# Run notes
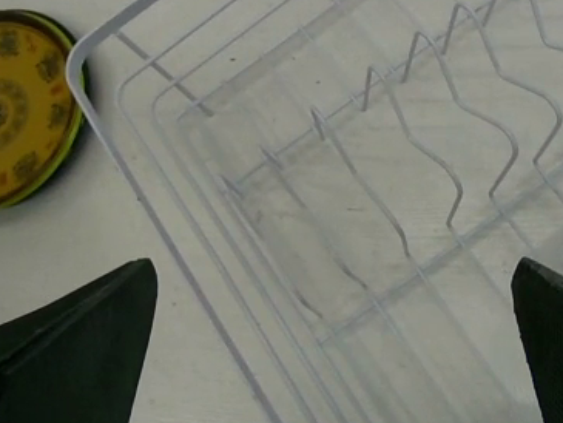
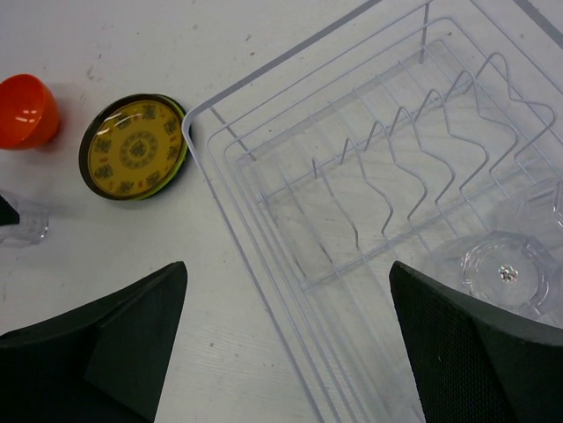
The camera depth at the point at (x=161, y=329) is 4.7 inches.
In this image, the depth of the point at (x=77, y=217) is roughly 18.6 inches.
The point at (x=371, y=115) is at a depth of 16.0 inches.
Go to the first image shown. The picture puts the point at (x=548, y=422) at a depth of 4.9 inches.
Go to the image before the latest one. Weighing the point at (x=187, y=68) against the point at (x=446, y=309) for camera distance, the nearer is the point at (x=446, y=309).
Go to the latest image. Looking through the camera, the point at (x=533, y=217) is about 10.8 inches away.
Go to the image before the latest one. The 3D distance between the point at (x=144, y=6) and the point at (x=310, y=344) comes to 8.5 inches.
